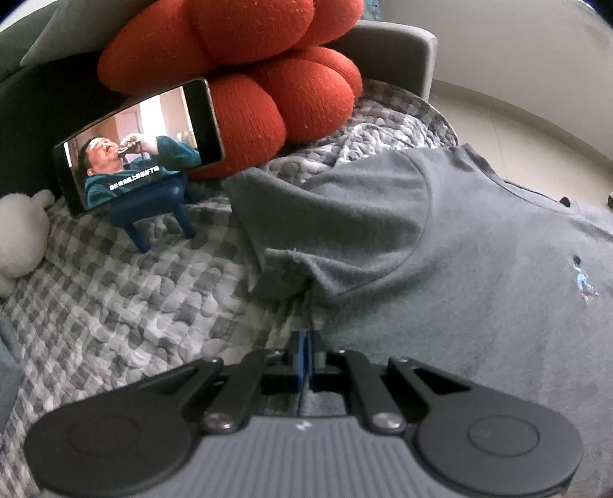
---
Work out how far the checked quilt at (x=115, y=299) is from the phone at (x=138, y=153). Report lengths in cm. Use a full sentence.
The distance separating the checked quilt at (x=115, y=299) and the phone at (x=138, y=153) is roughly 13.4 cm.
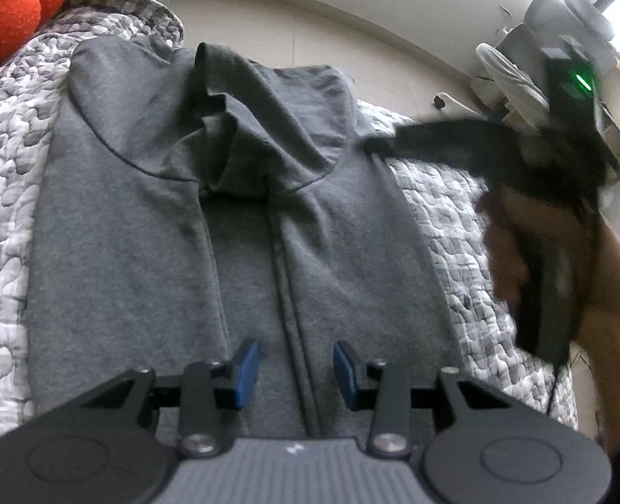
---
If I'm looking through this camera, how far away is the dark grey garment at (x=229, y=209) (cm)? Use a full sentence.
In this image, the depth of the dark grey garment at (x=229, y=209) is roughly 19.4 cm.
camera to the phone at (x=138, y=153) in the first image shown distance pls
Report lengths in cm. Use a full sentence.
Measured from the camera, the phone at (x=138, y=153) in the first image shown is 20.4 cm away.
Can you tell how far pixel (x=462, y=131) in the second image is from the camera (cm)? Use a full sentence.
The scene depth at pixel (x=462, y=131) in the second image is 15.8 cm.
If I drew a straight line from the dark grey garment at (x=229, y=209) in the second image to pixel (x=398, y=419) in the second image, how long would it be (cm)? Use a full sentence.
From the dark grey garment at (x=229, y=209) in the second image to pixel (x=398, y=419) in the second image it is 15.9 cm.
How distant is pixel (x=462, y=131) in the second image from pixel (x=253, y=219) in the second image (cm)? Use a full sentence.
The segment joining pixel (x=253, y=219) in the second image and pixel (x=462, y=131) in the second image has a length of 13.5 cm.
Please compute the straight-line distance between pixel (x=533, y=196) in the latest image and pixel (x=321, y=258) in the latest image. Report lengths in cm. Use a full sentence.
The actual distance between pixel (x=533, y=196) in the latest image and pixel (x=321, y=258) in the latest image is close to 13.4 cm.
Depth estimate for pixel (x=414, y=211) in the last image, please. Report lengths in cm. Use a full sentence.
Pixel (x=414, y=211) in the last image is at a depth of 27.5 cm.
